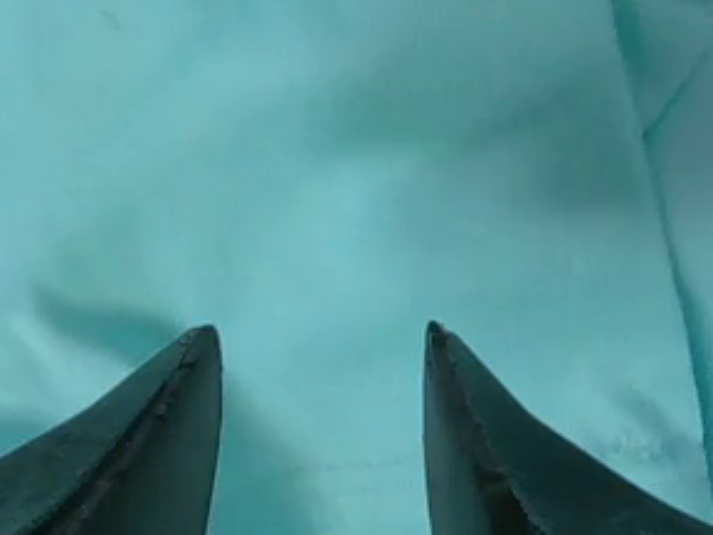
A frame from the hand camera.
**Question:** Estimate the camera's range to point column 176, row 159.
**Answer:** 204 millimeters.

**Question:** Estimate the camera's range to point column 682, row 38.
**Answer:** 168 millimeters.

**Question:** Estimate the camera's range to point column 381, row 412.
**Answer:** 220 millimeters.

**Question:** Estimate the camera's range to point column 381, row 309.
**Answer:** 208 millimeters.

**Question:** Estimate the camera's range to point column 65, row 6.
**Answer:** 194 millimeters.

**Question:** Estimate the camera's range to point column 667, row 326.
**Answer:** 193 millimeters.

